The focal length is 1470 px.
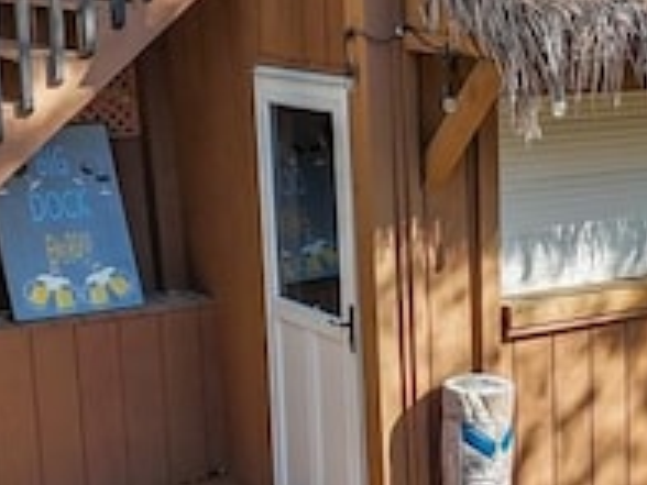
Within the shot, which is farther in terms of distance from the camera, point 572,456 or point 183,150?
point 183,150

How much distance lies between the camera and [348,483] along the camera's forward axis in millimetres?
5629

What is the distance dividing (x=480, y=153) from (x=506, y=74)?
2.61 feet

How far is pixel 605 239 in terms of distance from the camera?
18.9 ft

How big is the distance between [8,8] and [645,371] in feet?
9.79

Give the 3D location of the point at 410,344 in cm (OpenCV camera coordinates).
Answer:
(31, 36, 522)

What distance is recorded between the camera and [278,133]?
229 inches

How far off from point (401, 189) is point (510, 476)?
111 cm

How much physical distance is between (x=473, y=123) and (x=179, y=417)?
2350 millimetres

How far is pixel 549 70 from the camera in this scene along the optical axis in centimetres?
454

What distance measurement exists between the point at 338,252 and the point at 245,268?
815mm

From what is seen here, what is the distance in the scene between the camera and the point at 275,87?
5.74 m

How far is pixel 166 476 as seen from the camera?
6.60 m

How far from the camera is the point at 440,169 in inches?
201

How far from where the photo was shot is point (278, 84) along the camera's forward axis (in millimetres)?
5710

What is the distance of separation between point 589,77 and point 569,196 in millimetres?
1015

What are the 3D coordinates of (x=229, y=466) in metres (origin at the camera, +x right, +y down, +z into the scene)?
(-0.41, 1.00, 6.69)

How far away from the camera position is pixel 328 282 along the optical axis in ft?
18.6

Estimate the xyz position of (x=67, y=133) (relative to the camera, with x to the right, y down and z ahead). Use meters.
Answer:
(-1.06, -0.45, 6.54)
